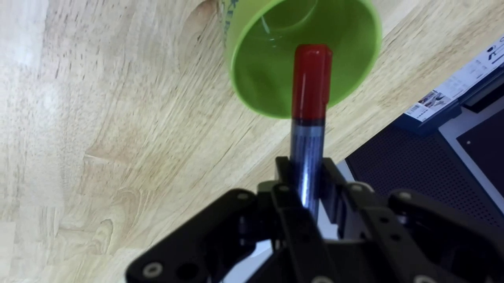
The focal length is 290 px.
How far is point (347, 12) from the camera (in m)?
0.180
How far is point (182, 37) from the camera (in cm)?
23.7
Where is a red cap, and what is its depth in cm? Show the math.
Pixel: (314, 54)
Edges: (308, 119), (314, 44)
Size in pixels = sqrt((314 - 308)**2 + (119 - 44)**2) = 75 px
Real size ~ 3.7 cm
Depth = focal length * real size / size in pixels = 290 * 3.7 / 75 = 14.3 cm
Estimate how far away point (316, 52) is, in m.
0.143
